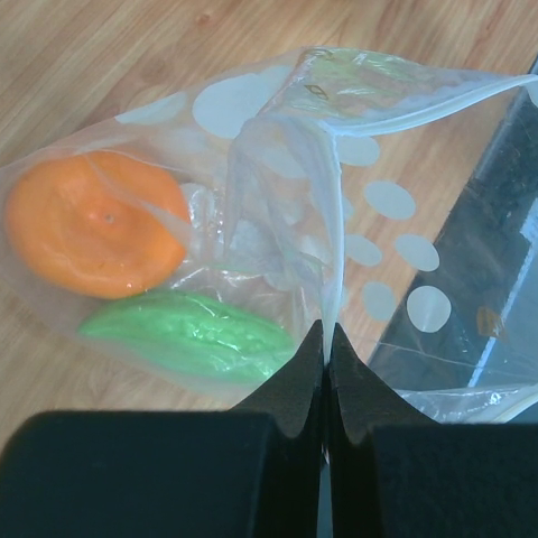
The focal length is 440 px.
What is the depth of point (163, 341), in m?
0.242
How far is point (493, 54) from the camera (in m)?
0.438
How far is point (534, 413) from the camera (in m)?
0.528
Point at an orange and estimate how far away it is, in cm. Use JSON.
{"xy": [81, 224], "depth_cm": 22.0}
